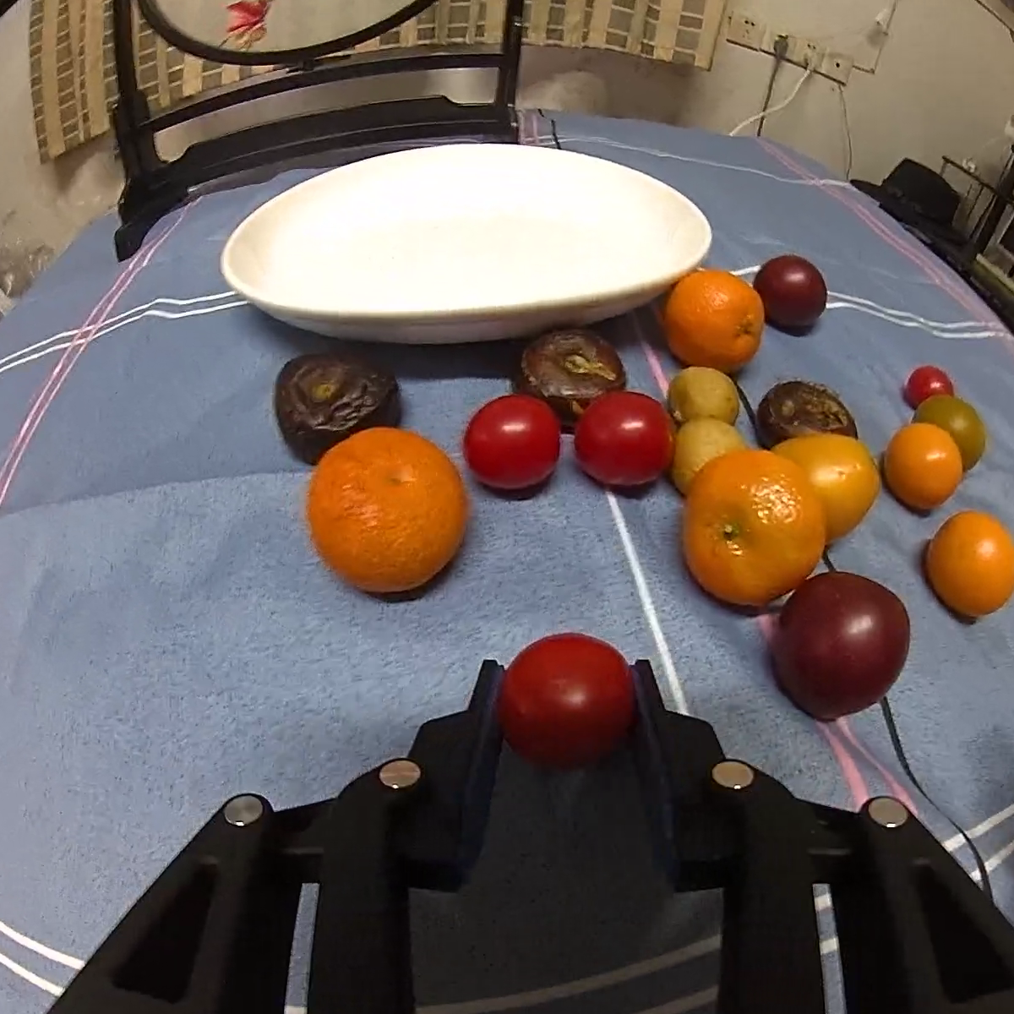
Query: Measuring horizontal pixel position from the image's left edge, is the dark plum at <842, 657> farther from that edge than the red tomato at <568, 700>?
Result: yes
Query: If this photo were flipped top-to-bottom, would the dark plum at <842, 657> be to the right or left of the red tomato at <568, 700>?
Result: right
